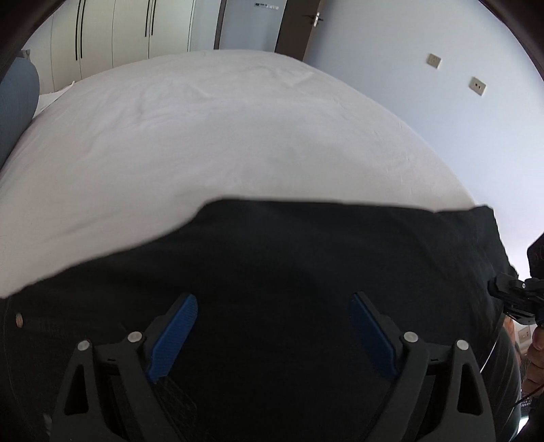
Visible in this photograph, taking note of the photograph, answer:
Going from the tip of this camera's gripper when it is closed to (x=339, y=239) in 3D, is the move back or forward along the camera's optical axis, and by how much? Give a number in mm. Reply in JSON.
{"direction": "forward", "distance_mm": 45}

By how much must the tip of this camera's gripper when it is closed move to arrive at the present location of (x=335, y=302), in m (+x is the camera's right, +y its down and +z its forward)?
(0.046, 0.015, 0.011)

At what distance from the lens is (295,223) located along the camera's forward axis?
0.583 ft

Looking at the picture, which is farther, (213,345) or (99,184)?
(99,184)

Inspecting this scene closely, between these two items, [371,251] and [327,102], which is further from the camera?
[327,102]

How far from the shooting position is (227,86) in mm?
375

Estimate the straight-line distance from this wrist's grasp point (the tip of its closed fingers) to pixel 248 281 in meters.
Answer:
0.018

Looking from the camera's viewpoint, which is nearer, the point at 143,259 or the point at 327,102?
the point at 143,259

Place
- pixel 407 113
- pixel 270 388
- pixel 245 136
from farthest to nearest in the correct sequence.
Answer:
pixel 407 113, pixel 245 136, pixel 270 388

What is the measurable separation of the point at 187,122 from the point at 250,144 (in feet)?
0.370

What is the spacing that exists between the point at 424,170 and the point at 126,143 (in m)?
0.494

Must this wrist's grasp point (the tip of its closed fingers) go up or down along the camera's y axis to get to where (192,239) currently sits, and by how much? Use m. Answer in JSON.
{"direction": "up", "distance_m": 0.030}

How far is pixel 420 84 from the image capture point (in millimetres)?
844

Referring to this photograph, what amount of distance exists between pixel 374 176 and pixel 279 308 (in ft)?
0.719

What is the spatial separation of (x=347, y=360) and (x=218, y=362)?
8.6cm

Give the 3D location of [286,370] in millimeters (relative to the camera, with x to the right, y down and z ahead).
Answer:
(9, 86, 110)

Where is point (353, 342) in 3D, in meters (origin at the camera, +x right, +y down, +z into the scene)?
(0.058, 0.077, 0.126)

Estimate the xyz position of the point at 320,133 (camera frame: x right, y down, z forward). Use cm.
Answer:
(7.6, -15.7, 29.4)

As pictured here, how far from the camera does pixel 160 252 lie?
0.140 m

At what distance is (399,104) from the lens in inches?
42.08

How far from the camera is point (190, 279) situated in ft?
0.436

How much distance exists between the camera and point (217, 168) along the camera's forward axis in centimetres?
21.0

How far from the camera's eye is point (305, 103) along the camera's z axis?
1.211 ft

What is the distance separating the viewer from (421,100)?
0.886 m

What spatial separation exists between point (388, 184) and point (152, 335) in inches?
11.68

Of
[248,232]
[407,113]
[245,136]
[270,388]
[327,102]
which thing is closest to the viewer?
[270,388]

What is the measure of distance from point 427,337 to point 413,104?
4.922 feet
